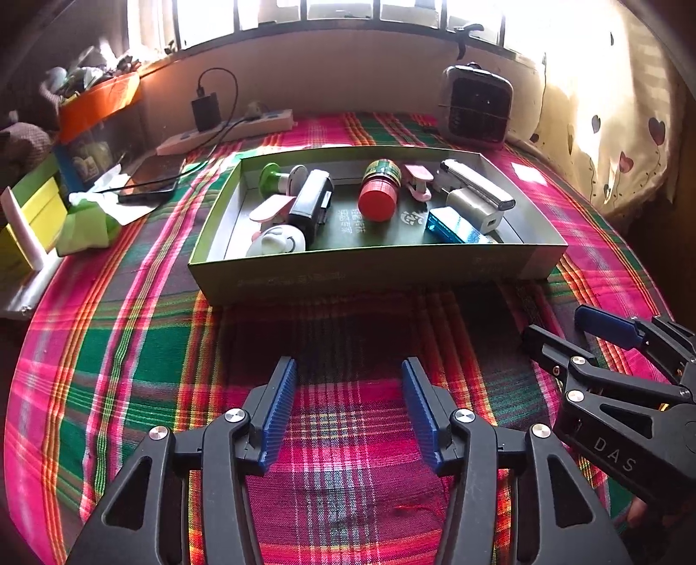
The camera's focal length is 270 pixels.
Along the viewing direction, how far away is the surface at (235,170)? Measure in cm. Answer: 19.9
how about the surface at (428,174), is it farther than 10 cm from the camera
(yes/no) Answer: Yes
Please determine how far apart the surface at (235,170) and the surface at (492,324) are. Measure in cm. Answer: 22.9
checking depth order, the surface at (284,399) or the surface at (394,373) nearer the camera? Answer: surface at (284,399)
quick q: the surface at (250,339) under 7 cm from the cam? (yes/no) Answer: No
